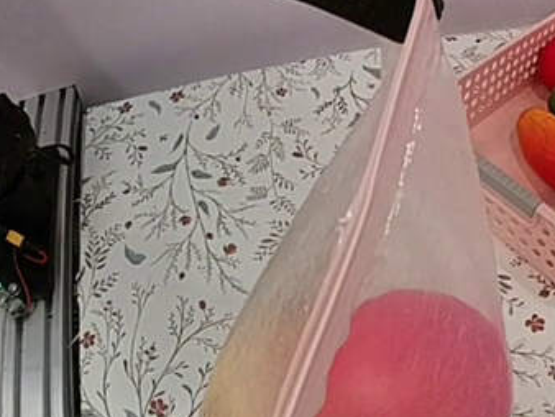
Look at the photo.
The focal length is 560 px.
Comparing how far the point at column 81, row 68 and the point at column 163, row 196 are from the camera, the farther is the point at column 81, row 68.
In camera coordinates, the point at column 312, row 92 has a depth of 62.5 cm.
The camera is separated from the point at column 160, row 28 by 65.4 cm.
